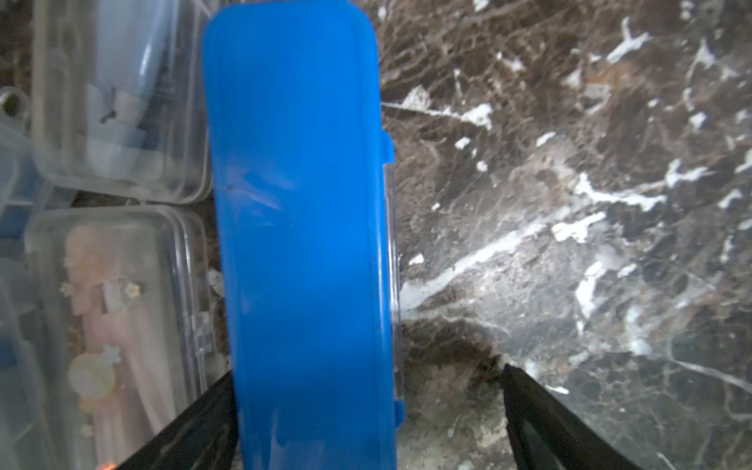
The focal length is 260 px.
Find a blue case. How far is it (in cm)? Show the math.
Location: (301, 145)
Edges: (220, 245), (387, 230)
Size in pixels = sqrt((387 - 220)^2 + (245 - 230)^2) = 168 px
Actual size: about 4.7 cm
Distance = focal length * actual size / size in pixels = 260 * 4.7 / 168 = 7.3 cm
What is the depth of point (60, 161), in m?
0.081
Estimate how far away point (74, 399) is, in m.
0.083
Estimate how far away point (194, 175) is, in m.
0.088
